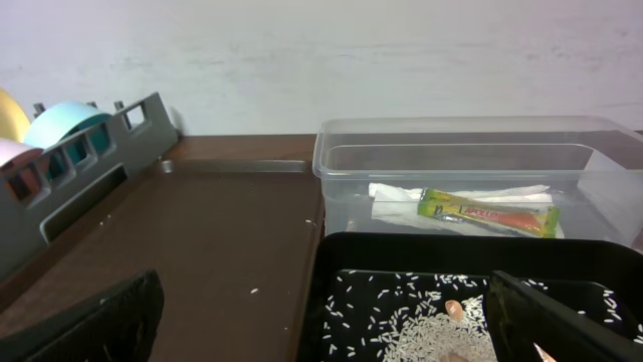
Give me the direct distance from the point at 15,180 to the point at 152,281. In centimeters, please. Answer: about 37 cm
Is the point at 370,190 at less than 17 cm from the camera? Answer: no
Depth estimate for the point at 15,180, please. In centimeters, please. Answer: about 34 cm
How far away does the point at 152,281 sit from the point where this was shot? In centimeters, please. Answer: about 9 cm
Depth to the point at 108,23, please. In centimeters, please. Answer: about 56 cm
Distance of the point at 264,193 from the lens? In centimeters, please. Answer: about 45 cm
